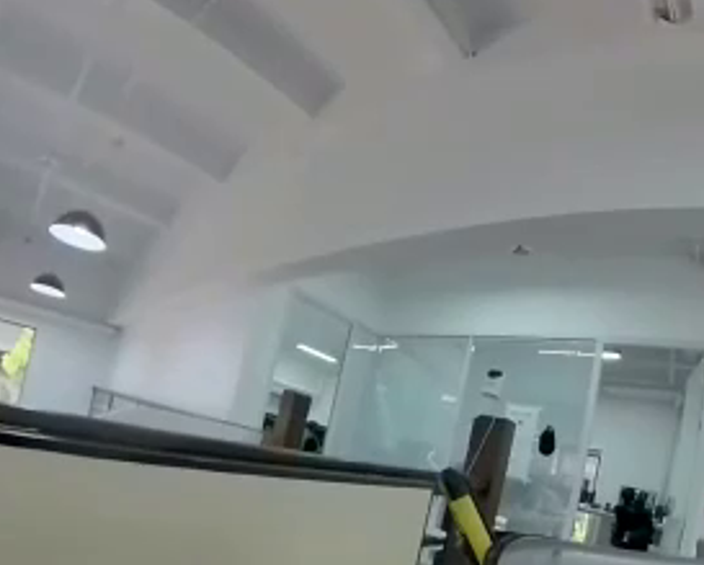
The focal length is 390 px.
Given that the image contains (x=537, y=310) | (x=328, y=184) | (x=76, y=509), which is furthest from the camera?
(x=537, y=310)

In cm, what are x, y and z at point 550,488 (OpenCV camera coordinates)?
(167.7, 162.6, 265.2)

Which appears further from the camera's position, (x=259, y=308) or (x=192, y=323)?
(x=192, y=323)

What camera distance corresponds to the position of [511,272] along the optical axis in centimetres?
375.3

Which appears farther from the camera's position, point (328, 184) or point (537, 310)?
point (537, 310)

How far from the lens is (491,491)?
1.323 m

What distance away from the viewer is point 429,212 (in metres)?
2.171

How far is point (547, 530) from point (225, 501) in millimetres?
3172

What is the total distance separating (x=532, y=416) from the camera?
3.056 meters

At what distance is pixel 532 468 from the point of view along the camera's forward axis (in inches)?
111.29

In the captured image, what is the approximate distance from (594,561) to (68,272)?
6729mm

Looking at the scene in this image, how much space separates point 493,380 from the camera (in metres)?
1.416

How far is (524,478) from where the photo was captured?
2823 millimetres

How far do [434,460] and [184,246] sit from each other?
3.591 meters

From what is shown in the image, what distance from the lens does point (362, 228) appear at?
2.491 m

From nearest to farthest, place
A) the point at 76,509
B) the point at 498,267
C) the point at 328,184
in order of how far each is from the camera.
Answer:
the point at 76,509 → the point at 328,184 → the point at 498,267

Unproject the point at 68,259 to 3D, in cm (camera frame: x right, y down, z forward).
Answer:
(-409.1, -59.1, 531.1)

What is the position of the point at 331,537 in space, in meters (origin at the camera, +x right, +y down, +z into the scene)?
(-0.048, 0.464, 0.610)

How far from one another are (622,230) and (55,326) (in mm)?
6652

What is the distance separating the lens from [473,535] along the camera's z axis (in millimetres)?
89

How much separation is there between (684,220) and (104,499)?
2.001 meters

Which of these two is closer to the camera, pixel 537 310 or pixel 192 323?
pixel 537 310

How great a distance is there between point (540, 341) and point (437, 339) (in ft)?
3.574
